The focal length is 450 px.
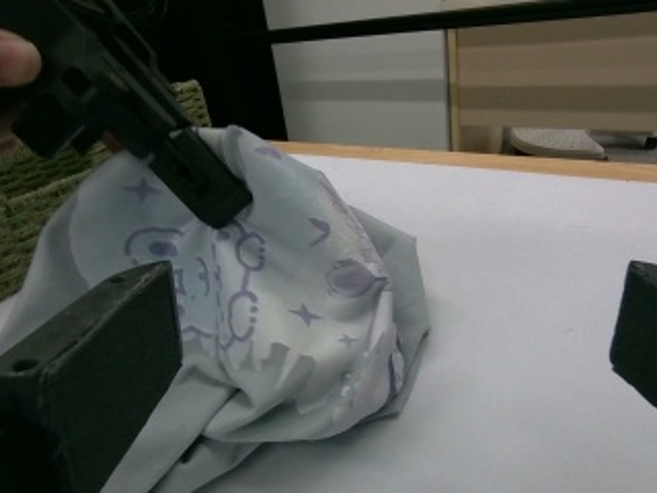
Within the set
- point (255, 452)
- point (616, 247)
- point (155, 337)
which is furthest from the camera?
point (616, 247)

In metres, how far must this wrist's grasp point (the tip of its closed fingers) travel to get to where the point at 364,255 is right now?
0.089

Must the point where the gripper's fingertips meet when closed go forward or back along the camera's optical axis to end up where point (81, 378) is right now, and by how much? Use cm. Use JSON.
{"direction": "back", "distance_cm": 4.7}

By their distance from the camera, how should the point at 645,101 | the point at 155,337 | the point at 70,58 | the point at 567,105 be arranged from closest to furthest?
the point at 155,337
the point at 70,58
the point at 645,101
the point at 567,105

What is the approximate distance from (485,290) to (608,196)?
0.176 metres

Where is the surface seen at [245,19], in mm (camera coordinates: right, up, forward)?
(-288, 791, 1568)

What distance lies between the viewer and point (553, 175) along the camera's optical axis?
1.387 ft

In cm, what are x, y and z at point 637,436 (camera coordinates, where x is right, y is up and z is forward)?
(13.5, -8.3, 18.6)

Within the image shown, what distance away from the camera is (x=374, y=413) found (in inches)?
8.69

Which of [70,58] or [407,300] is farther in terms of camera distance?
[407,300]

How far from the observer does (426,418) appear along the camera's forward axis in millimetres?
215

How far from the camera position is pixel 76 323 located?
69 millimetres

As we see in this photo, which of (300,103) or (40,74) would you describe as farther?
(300,103)

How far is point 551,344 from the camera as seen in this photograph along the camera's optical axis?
0.240 meters

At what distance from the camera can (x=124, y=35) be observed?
0.207 meters

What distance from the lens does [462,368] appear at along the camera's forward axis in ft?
0.776

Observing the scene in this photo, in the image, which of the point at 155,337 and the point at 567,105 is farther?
the point at 567,105

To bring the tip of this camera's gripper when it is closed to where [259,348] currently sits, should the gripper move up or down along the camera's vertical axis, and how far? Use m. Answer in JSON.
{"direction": "down", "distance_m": 0.033}

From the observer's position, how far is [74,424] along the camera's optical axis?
0.063 m

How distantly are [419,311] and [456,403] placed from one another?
0.196ft

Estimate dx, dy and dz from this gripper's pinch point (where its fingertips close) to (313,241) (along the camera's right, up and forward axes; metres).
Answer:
(-0.022, 0.011, 0.084)

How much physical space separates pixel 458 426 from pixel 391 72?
5.143ft

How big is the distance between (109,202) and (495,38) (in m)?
1.453

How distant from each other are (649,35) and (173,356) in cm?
148.1

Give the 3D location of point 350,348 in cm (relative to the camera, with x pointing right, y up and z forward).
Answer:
(0.9, -4.3, 19.0)

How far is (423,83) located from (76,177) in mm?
1360

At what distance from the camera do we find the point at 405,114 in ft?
5.385
